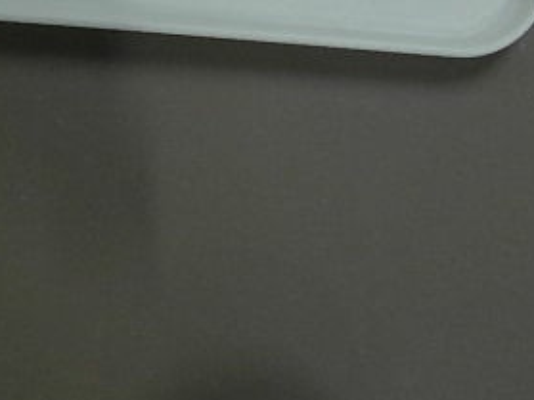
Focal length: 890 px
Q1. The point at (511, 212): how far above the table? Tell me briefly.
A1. The point at (511, 212) is 0.0 centimetres above the table.

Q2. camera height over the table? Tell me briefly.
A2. The lens's height over the table is 29.5 centimetres.

